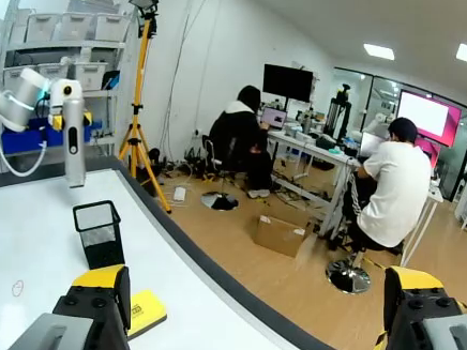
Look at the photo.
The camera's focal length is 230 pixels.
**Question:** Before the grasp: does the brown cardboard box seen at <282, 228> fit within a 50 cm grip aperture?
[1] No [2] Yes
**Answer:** [2] Yes

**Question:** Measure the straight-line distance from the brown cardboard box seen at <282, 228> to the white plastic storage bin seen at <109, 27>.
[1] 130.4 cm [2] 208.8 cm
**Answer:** [2] 208.8 cm

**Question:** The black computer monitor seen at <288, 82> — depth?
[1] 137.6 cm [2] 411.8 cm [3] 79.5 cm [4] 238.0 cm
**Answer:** [4] 238.0 cm

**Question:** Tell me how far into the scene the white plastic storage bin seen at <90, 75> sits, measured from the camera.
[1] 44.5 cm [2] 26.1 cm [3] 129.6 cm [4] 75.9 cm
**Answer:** [3] 129.6 cm

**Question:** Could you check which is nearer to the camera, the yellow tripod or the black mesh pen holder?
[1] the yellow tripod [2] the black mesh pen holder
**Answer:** [2] the black mesh pen holder

